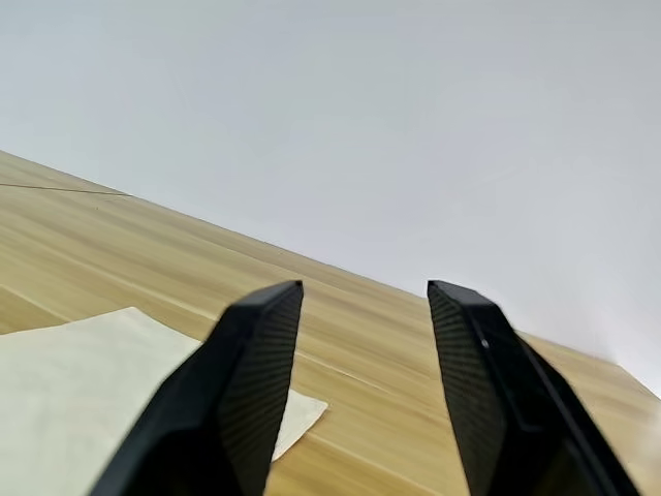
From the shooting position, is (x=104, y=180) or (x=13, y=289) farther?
(x=104, y=180)

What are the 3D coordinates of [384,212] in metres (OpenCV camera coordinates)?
(0.098, -0.102, 0.607)

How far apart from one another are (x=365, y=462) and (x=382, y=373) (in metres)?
0.12

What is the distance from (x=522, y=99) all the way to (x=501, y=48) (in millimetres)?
86

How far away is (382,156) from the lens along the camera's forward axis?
0.58 m

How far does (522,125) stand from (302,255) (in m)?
0.46

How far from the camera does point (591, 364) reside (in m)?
0.56

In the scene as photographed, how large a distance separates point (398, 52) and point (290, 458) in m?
0.59

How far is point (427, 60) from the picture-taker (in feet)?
1.71

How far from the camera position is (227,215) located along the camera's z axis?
0.69 metres

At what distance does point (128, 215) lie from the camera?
2.010 feet

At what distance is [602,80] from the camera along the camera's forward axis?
477mm

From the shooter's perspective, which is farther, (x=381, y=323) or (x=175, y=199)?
(x=175, y=199)

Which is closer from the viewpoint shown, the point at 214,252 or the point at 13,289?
the point at 13,289

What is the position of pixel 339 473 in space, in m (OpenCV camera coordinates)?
(0.004, 0.152, 0.228)

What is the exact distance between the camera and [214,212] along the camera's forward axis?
0.69 m

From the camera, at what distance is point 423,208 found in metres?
0.59

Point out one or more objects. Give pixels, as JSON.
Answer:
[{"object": "plain pale wall", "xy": [362, 124]}]
